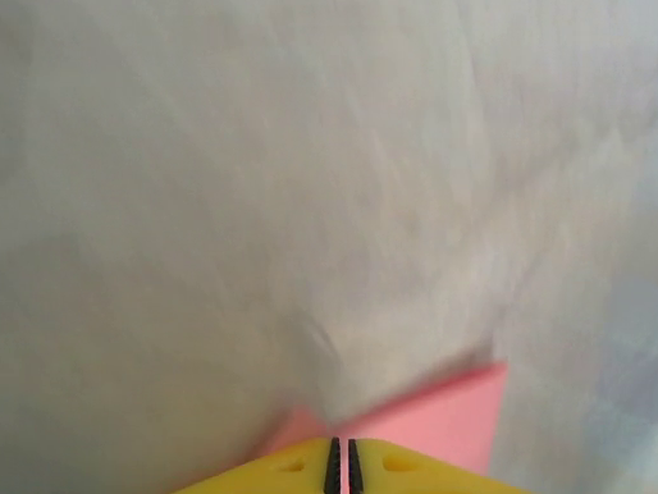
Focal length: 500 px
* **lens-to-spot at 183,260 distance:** 0.067 metres
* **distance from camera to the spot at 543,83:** 0.113 metres
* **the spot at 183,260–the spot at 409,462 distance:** 0.046 metres
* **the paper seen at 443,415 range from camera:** 0.117 metres
